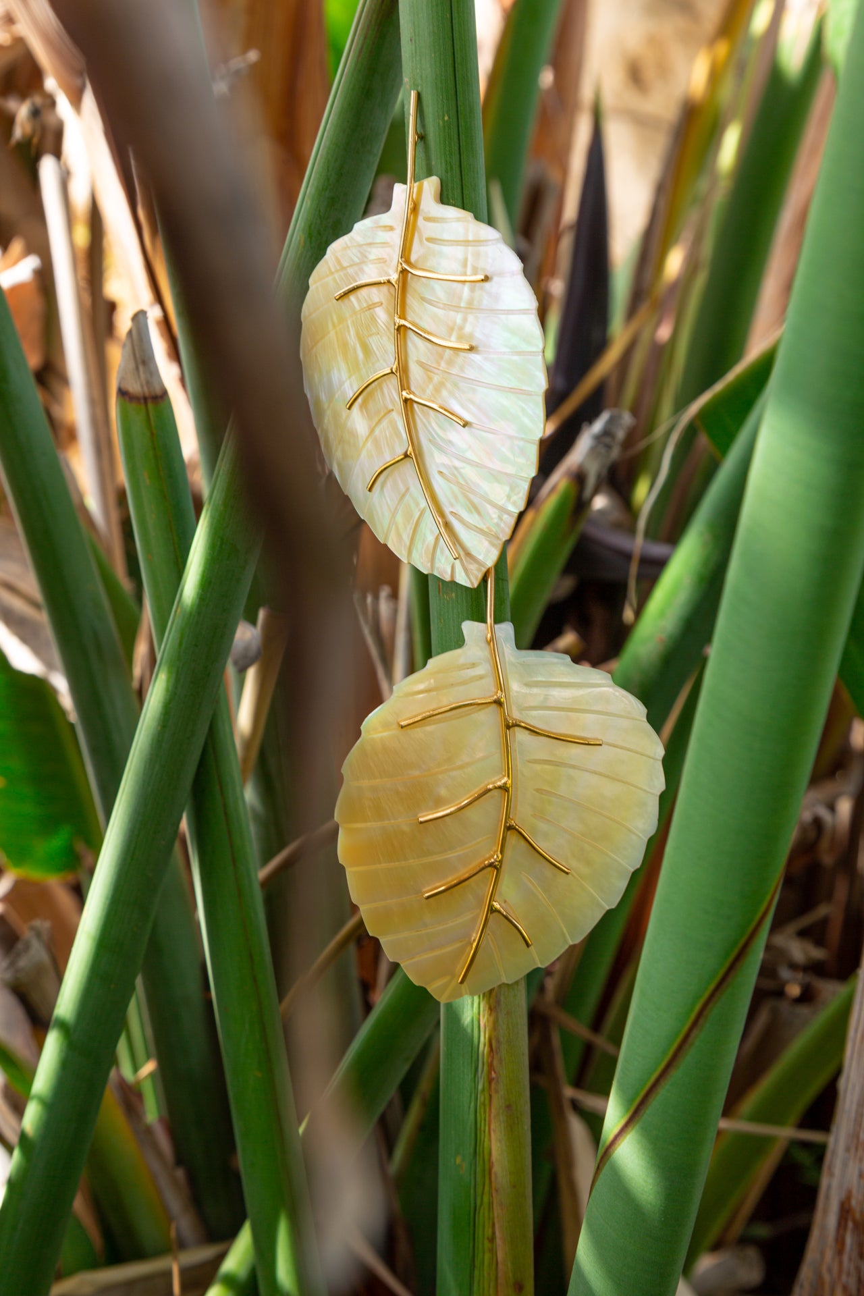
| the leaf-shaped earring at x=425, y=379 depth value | 14.4 centimeters. |
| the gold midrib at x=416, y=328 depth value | 14.3 centimeters. |
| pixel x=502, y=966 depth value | 14.9 centimeters. |
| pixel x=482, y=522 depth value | 14.3 centimeters. |
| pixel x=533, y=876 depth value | 14.9 centimeters. |
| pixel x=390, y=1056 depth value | 18.1 centimeters. |
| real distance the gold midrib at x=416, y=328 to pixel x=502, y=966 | 7.7 centimeters. |
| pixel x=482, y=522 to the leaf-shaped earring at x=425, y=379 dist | 1.8 centimeters. |
